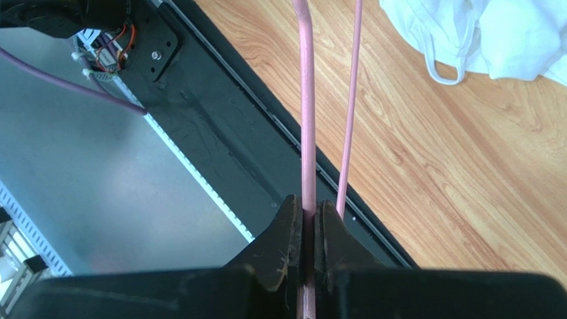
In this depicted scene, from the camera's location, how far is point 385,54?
0.34m

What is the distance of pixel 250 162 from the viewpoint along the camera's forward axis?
43.7cm

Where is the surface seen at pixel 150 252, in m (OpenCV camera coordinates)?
(-0.188, 0.133, 0.551)

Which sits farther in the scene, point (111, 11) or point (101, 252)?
point (101, 252)

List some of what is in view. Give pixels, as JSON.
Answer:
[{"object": "hanger", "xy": [306, 83]}]

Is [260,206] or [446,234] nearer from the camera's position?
[446,234]

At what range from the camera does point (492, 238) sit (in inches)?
13.11

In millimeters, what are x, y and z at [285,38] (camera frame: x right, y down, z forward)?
(3, -123, 386)

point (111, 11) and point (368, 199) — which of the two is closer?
point (368, 199)

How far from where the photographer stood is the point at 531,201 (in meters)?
0.31

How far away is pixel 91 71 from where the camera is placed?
51.9cm

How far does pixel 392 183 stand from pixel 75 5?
351 mm

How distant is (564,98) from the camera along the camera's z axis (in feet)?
0.93

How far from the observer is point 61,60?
0.55 meters

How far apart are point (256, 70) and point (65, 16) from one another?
18.7 centimetres

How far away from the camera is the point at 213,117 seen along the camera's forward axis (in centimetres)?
44.7

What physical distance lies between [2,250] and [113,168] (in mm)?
379

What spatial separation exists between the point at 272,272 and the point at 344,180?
12.34 inches
